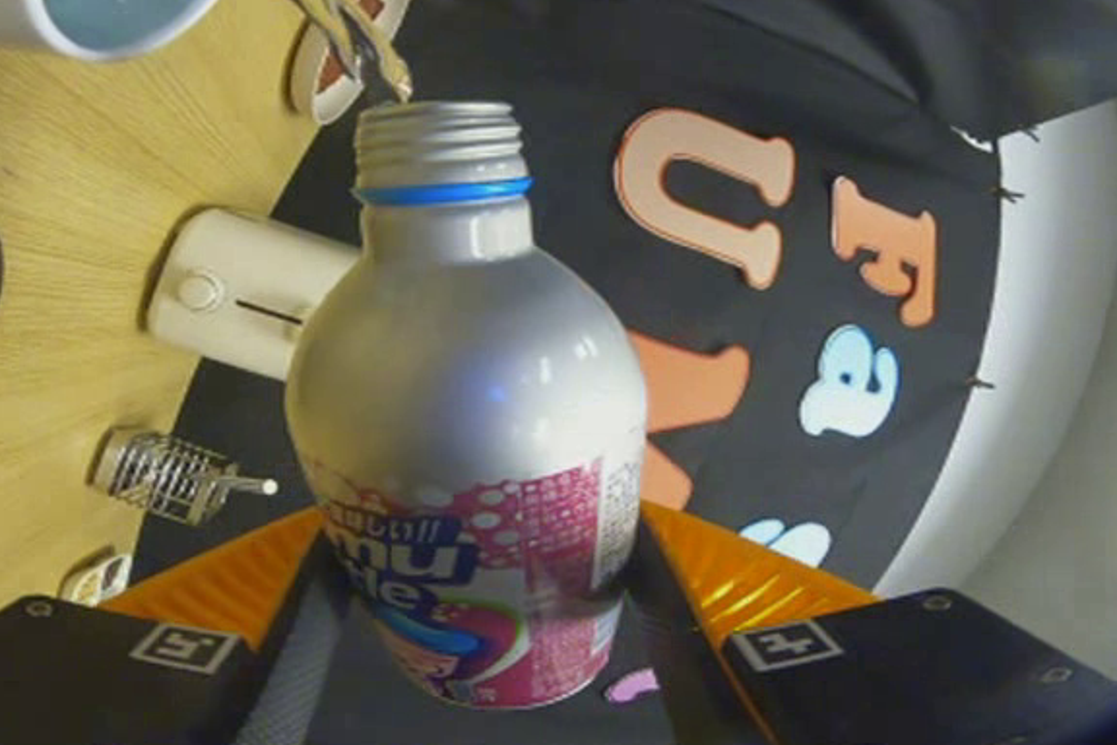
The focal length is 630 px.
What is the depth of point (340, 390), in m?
0.099
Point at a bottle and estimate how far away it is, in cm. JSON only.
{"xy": [466, 375], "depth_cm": 9.4}
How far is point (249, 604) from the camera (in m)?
0.095
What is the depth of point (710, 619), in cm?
8.8
